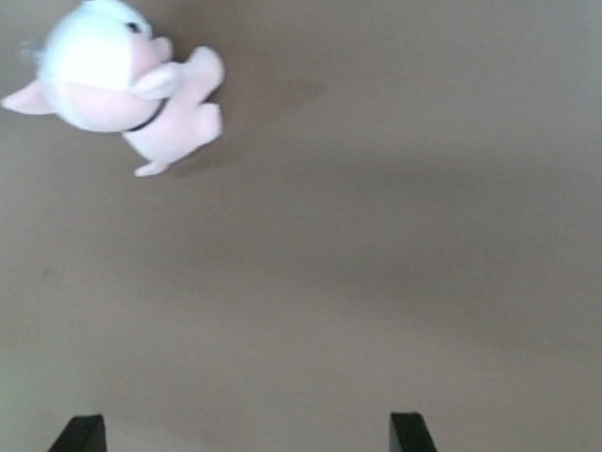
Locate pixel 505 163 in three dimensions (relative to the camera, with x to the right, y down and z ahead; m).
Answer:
(0.177, -0.054, 0.579)

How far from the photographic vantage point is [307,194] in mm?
658

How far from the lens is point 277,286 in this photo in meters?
0.695

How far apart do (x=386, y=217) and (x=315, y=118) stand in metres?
0.115

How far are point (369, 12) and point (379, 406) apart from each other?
38.2 centimetres

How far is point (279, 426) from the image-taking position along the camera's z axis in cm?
73.5

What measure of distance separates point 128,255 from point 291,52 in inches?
11.91

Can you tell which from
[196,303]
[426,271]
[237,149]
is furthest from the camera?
[196,303]

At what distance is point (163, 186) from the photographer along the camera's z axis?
72.1 cm

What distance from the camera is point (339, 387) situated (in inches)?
27.32

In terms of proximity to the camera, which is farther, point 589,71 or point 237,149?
point 237,149

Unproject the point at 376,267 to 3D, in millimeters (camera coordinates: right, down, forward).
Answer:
(72, 39, 648)

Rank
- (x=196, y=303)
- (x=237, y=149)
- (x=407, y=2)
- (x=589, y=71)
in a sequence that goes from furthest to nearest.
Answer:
(x=196, y=303)
(x=237, y=149)
(x=407, y=2)
(x=589, y=71)

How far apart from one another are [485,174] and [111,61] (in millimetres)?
330

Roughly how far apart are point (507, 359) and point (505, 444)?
8.6 cm

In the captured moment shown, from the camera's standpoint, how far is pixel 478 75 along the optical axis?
0.570 metres

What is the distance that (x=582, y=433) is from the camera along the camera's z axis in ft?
2.001

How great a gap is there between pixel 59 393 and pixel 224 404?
243mm

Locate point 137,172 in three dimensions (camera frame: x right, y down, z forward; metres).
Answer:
(-0.169, -0.056, 0.687)

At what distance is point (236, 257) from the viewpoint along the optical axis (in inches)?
27.82

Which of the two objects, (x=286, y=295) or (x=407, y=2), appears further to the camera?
(x=286, y=295)

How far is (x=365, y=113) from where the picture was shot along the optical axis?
2.022ft

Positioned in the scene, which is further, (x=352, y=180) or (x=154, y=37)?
(x=154, y=37)
